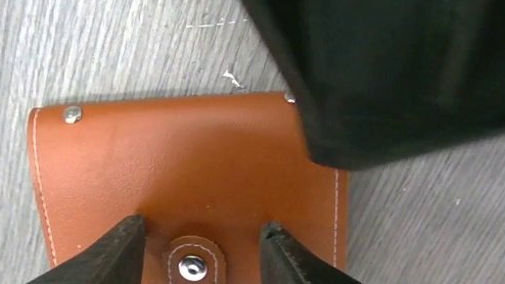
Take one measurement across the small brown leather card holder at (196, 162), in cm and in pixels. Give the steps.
Physical size ≈ 10.4 cm
Edges: (41, 220), (346, 202)
Size in the image = √((346 - 41)² + (220 - 202)²) = 306 px
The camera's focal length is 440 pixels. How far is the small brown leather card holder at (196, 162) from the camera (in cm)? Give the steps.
Distance from the camera = focal length · physical size / size in the image = 440 · 10.4 / 306 = 15.0 cm
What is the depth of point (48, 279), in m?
0.09
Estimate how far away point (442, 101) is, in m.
0.07
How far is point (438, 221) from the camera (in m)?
0.16
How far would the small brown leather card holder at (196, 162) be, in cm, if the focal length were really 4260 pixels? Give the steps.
Distance from the camera = focal length · physical size / size in the image = 4260 · 10.4 / 306 = 144.8 cm
